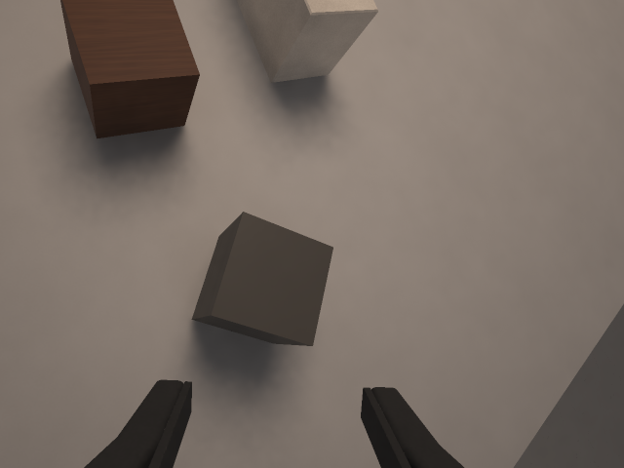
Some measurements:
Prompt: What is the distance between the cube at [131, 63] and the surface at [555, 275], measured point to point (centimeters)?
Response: 34 cm

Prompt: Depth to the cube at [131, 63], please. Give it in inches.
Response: 6 in

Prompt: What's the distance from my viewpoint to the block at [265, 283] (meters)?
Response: 0.16 m

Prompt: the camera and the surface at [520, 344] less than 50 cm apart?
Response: Yes

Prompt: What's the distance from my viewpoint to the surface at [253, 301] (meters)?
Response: 0.15 m

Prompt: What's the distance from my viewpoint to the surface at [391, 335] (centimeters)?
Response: 23 cm

